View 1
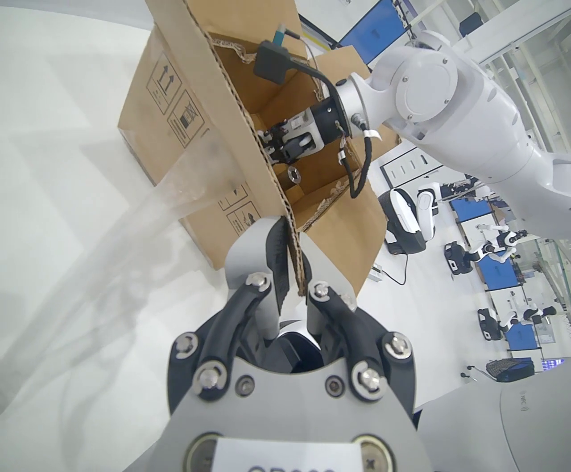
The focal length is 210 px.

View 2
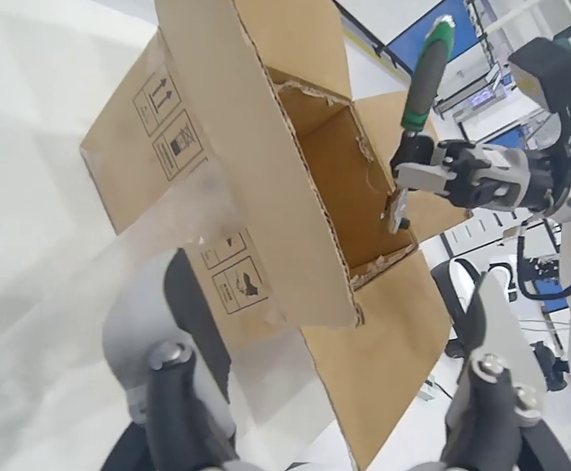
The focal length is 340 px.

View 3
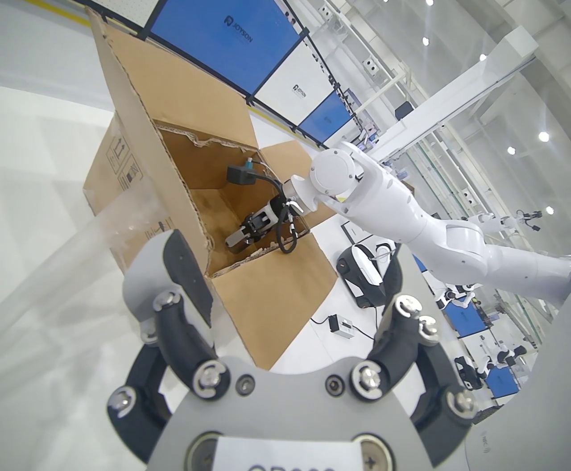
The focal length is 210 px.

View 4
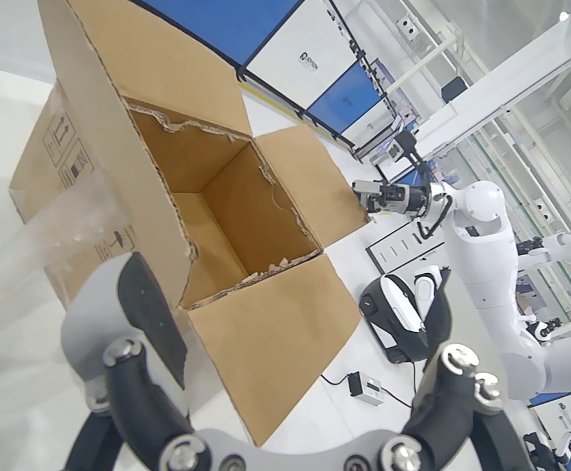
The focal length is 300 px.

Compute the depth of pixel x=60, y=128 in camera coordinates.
26.5 cm.
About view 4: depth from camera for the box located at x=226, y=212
54.7 cm.
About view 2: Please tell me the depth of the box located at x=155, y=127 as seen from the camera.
27.9 cm.
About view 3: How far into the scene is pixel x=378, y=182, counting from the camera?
33.7 cm.
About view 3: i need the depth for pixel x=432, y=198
632.2 cm.
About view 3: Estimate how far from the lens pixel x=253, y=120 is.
282.1 cm.
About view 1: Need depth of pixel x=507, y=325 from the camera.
433.6 cm.
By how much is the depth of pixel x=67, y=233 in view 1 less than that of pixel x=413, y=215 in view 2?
22.6 cm.
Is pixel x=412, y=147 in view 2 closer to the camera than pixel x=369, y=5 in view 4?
Yes.
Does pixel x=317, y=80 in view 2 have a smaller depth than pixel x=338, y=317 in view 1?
No.
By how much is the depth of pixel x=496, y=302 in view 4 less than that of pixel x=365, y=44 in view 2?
306.8 cm.
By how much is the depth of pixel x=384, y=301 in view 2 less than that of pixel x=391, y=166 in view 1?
257.4 cm.
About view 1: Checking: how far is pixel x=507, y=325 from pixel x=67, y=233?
679.2 cm.
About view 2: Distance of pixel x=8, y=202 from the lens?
30.2 cm.
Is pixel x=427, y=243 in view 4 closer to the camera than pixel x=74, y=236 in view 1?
No.
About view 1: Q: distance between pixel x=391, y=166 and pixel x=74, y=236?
328.3 cm.
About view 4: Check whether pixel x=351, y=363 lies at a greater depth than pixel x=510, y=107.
No.
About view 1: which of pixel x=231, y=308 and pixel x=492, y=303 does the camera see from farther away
Pixel x=492, y=303.
